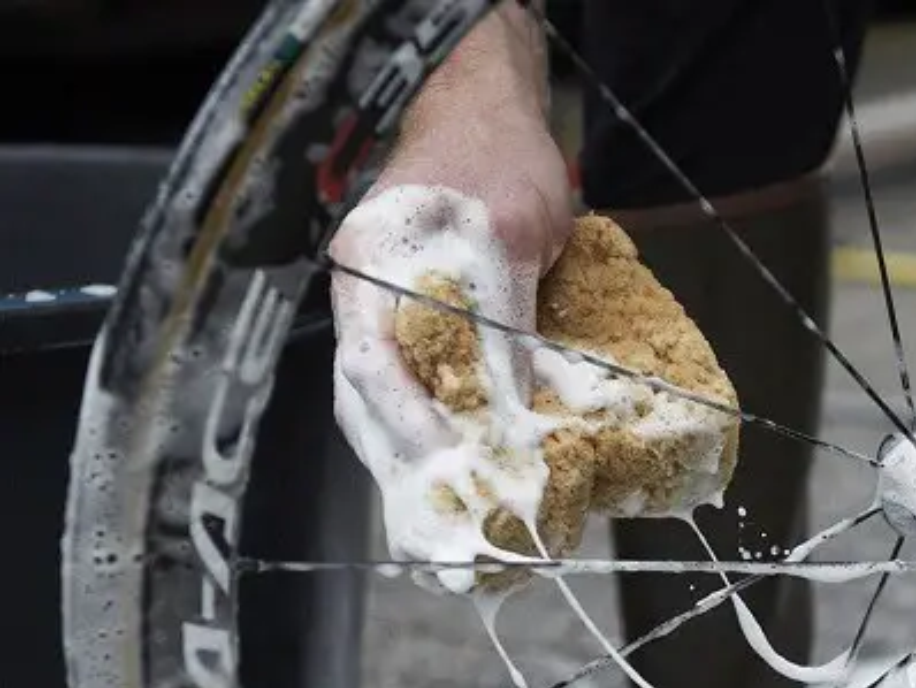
<question>Report the depth value at the wheel spoke @ (624, 567). [centimeters] Round it. Don't use digits.</question>
<answer>Ninety-eight centimetres</answer>
<question>Of the spot at pixel (327, 24) and the black spoke @ (590, 357), which one is farther from the camera?</question>
<answer>The black spoke @ (590, 357)</answer>
<question>Checking: how far is the soapy sponge from my camera right now? [centimeters] Round it. Don't use digits.</question>
<answer>Ninety-nine centimetres</answer>
<question>Along the viewing direction, how far away is the spot at pixel (275, 31)? [centimeters] Round it. Don't use digits.</question>
<answer>Eighty-six centimetres</answer>
